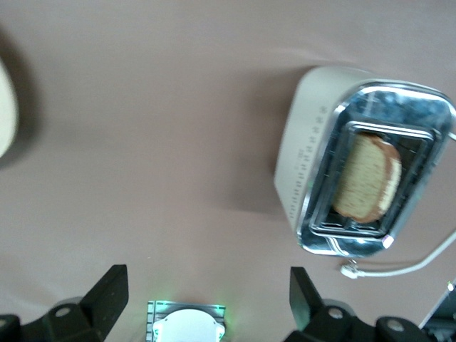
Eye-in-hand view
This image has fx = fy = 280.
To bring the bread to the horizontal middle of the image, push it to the left.
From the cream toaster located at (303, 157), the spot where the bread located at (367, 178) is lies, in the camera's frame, 5.9 cm to the right, 2.7 cm down and 6.1 cm back.
